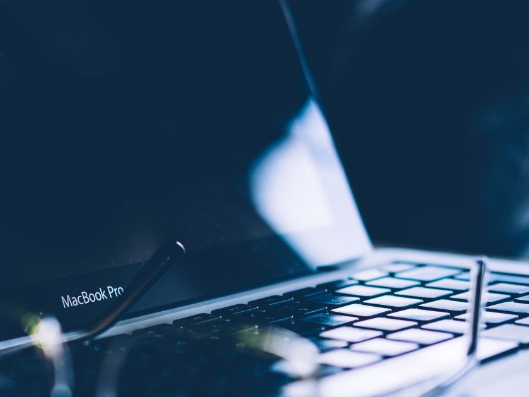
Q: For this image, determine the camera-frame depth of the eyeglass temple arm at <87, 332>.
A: approximately 42.6 centimeters
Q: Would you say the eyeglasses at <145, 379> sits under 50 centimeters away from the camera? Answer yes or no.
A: yes
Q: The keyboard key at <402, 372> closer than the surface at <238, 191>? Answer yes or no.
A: yes
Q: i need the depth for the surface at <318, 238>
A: approximately 56.4 centimeters
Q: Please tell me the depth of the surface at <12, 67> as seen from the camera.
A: approximately 47.3 centimeters
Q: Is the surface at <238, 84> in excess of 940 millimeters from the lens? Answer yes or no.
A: no
